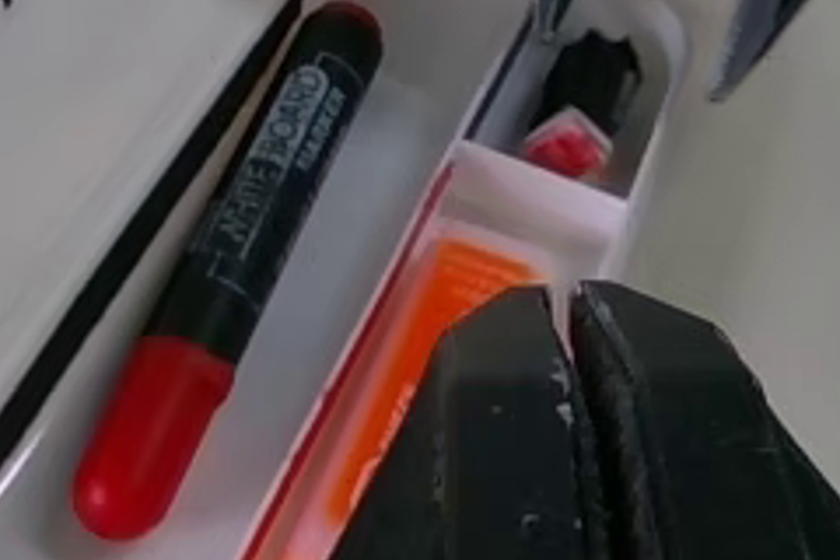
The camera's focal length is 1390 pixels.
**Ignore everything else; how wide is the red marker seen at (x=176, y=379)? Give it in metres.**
around 0.017 metres

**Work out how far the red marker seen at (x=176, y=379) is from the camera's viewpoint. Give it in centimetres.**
around 23.4 centimetres

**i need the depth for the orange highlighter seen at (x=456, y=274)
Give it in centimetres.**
around 25.9 centimetres

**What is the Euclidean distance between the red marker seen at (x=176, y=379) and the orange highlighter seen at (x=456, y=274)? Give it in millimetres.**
around 56 millimetres

